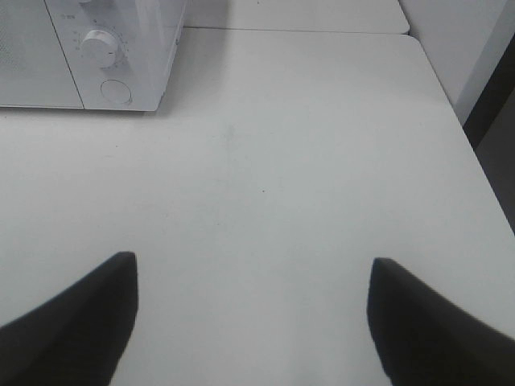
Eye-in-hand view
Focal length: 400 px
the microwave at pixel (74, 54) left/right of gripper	left
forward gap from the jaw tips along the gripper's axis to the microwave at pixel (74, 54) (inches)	14.4
